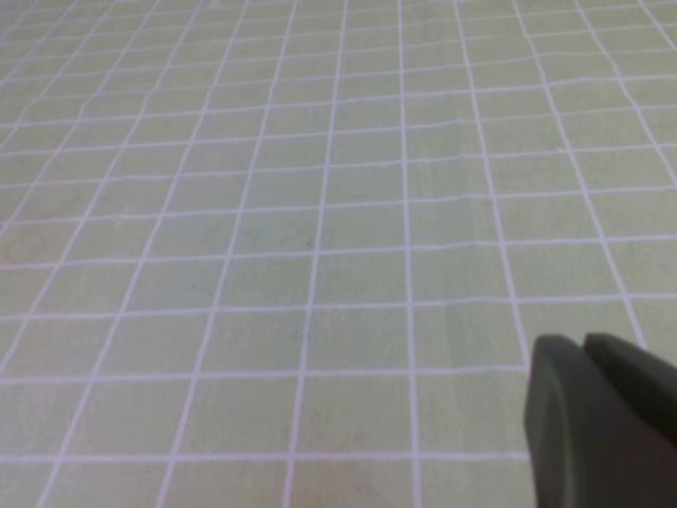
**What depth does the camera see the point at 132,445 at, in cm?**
28.6cm

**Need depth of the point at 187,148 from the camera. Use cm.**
46.8cm

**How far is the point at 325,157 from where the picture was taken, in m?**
0.439m

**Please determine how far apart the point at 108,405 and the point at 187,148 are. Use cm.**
22.4cm

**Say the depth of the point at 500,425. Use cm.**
27.3cm

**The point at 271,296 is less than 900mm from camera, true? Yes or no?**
yes

